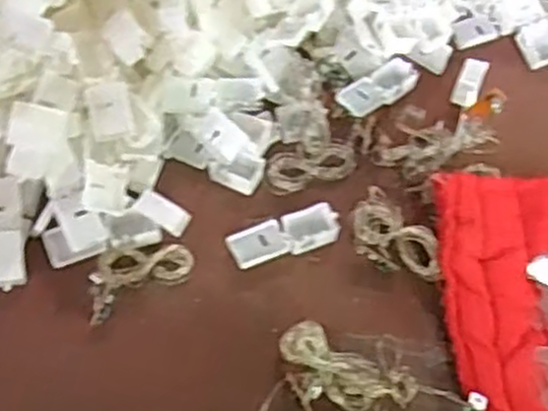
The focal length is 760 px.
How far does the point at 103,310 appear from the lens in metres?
0.352

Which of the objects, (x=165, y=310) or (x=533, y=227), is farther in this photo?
(x=533, y=227)

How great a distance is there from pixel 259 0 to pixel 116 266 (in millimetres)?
165

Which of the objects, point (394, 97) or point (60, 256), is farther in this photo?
point (394, 97)

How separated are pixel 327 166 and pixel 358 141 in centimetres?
2.3

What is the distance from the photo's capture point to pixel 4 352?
350mm

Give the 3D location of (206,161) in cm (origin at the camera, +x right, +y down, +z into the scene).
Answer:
(-3.6, -2.4, 40.7)

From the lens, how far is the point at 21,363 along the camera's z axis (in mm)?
348

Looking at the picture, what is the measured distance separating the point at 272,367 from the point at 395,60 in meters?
0.207

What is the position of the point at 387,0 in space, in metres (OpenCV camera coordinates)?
(0.069, -0.125, 0.466)

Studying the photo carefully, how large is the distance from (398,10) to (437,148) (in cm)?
9.8

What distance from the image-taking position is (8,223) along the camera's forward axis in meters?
0.369

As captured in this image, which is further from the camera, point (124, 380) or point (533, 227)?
point (533, 227)

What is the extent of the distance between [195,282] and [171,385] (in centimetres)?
5.3

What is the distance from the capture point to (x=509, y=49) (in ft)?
1.589

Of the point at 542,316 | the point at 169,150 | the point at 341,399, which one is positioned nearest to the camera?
the point at 341,399

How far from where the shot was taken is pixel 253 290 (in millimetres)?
373

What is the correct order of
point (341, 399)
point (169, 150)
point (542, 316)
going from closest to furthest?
point (341, 399), point (542, 316), point (169, 150)

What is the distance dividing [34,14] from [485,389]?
26.5 centimetres

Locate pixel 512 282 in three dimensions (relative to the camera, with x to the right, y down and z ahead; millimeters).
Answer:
(118, 38, 381)

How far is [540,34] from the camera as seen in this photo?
47.8 centimetres

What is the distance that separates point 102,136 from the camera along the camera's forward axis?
38.0cm

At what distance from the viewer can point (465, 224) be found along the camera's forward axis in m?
0.385
